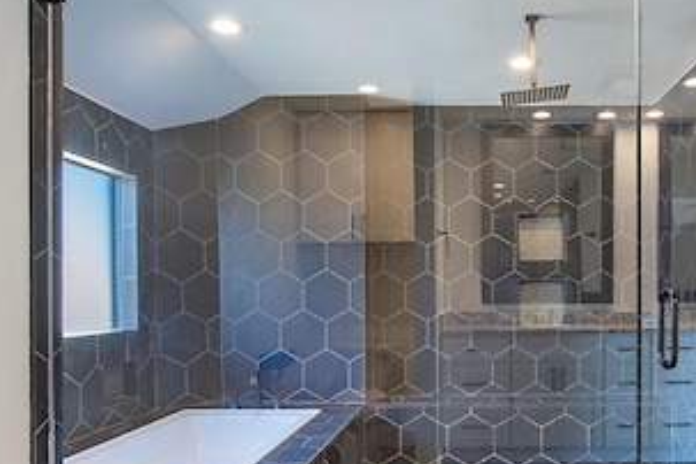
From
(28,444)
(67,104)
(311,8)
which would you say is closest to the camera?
(28,444)

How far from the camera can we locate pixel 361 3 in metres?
2.41

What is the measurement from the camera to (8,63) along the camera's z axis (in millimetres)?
1692

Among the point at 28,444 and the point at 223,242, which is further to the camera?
the point at 223,242

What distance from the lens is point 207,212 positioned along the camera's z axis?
11.2 feet

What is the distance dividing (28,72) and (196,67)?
1.37m

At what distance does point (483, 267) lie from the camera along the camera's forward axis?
10.8 feet

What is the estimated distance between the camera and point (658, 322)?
246 centimetres

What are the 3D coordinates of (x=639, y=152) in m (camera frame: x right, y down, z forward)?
(1.32, -0.35, 2.59)

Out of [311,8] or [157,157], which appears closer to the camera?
[311,8]

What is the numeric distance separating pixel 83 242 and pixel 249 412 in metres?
1.09

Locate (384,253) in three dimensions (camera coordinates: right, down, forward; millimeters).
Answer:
(233, 136, 3452)

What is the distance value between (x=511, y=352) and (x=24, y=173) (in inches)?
92.4

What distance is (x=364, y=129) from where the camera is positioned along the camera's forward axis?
349 cm

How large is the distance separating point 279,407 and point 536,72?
2.15 metres

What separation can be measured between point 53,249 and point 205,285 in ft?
5.38

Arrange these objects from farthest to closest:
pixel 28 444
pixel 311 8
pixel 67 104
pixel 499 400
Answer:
pixel 499 400 → pixel 311 8 → pixel 67 104 → pixel 28 444

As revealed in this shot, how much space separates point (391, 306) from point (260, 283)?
0.72 metres

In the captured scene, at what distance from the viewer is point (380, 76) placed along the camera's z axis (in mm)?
3217

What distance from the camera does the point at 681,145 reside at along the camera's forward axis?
2.47 m

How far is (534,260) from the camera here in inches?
127

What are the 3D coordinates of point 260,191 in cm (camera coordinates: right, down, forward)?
(-43, -20, 348)
